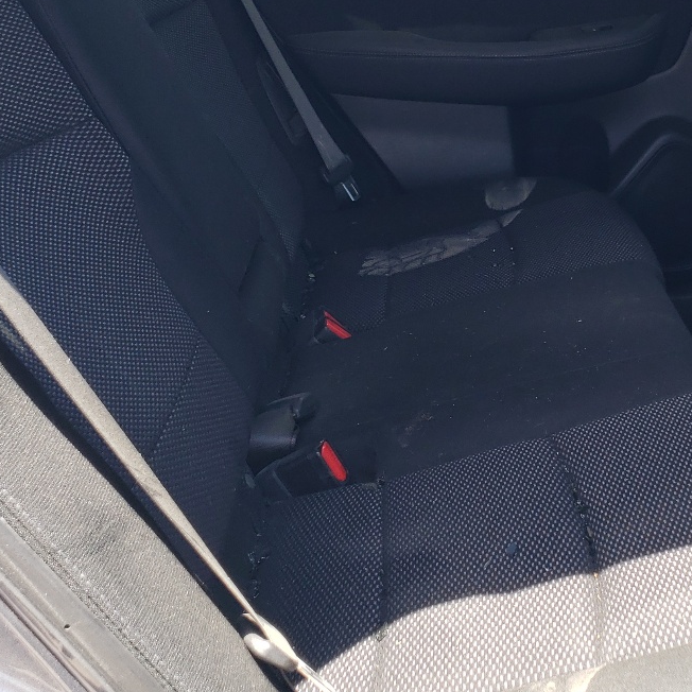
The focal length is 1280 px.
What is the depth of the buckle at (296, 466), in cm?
129.0
